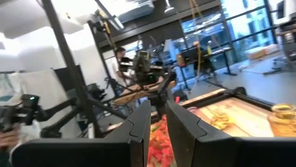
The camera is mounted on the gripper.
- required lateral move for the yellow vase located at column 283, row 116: right
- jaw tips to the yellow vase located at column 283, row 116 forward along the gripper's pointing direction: 19.1 centimetres
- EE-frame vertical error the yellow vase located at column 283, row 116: down 13.4 centimetres
